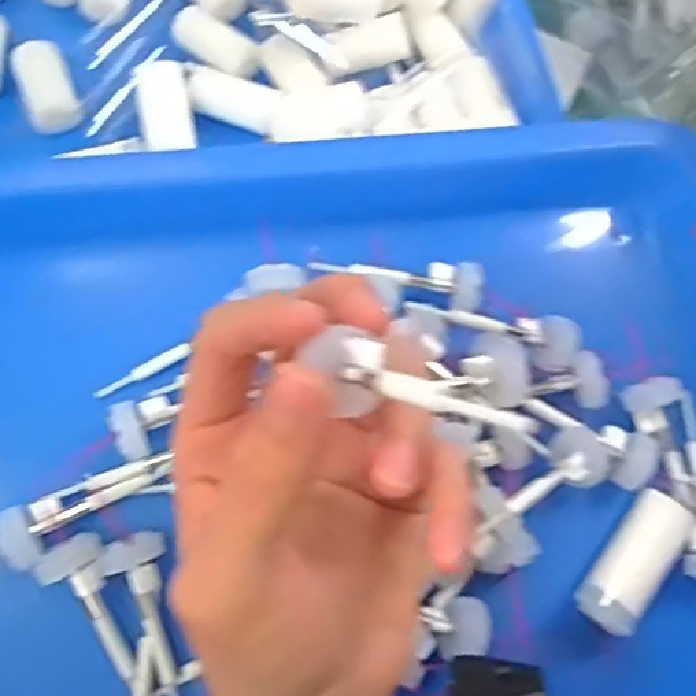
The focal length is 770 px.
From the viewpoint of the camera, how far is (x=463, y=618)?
0.865ft

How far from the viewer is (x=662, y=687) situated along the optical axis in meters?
0.28

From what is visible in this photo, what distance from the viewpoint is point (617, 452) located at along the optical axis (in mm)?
274

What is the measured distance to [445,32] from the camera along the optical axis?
1.148 feet

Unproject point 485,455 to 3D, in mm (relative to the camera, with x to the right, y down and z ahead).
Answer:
(49, 38, 274)

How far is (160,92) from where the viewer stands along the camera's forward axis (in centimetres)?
33.5

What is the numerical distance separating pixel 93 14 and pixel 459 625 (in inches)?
12.54

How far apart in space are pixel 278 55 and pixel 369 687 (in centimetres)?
26.8

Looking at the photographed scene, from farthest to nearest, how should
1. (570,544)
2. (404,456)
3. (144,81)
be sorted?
(144,81), (570,544), (404,456)

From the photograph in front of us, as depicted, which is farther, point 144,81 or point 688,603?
point 144,81

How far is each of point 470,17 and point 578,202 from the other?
11.4 cm

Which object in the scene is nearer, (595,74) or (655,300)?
(655,300)

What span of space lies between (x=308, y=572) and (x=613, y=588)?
12.4 cm

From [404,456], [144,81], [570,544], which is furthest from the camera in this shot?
[144,81]

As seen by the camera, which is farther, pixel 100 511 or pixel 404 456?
pixel 100 511

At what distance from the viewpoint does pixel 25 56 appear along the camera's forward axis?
350 millimetres

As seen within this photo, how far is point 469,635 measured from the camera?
10.27 inches

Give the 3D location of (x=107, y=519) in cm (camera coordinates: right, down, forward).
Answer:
(-8.1, 5.8, 27.8)

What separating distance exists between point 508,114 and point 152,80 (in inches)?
6.14

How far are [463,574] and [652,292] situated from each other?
0.12 m

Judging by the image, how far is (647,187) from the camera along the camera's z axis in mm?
282

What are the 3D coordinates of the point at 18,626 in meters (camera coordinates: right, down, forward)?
(-0.121, 0.102, 0.310)

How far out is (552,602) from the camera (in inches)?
10.61
